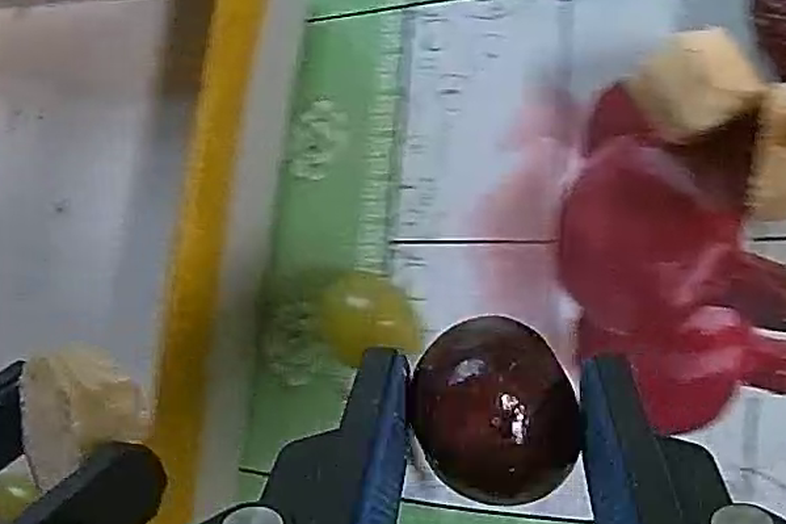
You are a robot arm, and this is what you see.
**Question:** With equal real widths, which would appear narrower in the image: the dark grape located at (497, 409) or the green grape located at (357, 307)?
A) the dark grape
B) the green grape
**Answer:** B

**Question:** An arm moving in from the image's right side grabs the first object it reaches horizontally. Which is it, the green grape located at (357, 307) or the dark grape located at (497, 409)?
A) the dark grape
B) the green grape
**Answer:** A

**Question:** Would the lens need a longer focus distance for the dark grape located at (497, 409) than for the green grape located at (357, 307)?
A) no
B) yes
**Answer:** A

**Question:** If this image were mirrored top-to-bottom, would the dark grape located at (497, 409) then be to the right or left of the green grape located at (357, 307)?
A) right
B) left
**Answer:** A

